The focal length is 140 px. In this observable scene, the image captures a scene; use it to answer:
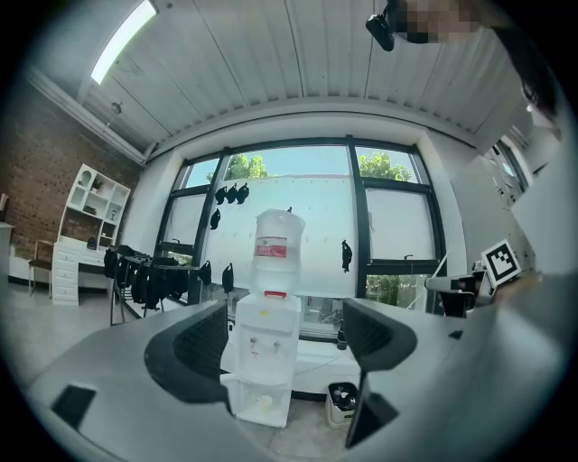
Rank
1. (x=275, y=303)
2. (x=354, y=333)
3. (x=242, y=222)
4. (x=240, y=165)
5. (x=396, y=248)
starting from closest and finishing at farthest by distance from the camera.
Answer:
1. (x=354, y=333)
2. (x=275, y=303)
3. (x=396, y=248)
4. (x=242, y=222)
5. (x=240, y=165)

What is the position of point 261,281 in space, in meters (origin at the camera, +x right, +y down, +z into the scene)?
(-0.130, 0.248, 0.647)

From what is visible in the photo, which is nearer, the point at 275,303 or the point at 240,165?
the point at 275,303

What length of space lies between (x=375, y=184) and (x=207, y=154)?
8.350ft

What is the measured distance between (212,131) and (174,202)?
1296mm

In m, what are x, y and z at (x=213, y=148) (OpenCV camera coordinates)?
(-1.190, -1.335, 1.841)

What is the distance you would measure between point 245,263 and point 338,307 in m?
0.999

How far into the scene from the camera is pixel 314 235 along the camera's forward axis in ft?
4.251

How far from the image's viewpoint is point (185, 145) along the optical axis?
1736 mm

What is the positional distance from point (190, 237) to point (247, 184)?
40.91 inches

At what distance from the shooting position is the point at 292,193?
146.1 centimetres

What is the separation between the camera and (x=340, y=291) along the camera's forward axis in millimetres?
1114

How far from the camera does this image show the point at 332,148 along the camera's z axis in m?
1.553

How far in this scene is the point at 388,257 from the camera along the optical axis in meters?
1.053

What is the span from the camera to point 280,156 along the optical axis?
167.2 cm

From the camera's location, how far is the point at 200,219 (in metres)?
1.539

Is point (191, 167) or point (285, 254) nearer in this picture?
point (285, 254)
